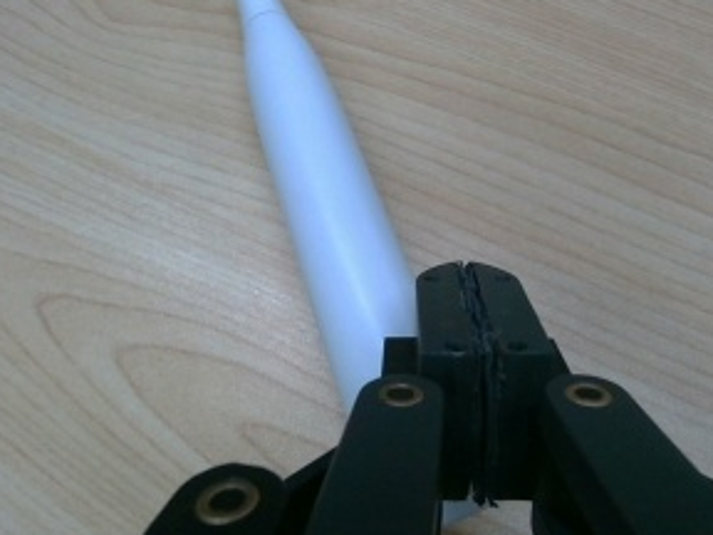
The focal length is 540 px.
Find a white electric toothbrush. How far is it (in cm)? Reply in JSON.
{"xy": [328, 209], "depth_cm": 13.7}
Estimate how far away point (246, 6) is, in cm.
17.9
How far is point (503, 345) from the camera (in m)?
0.08
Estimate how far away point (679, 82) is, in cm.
17.0
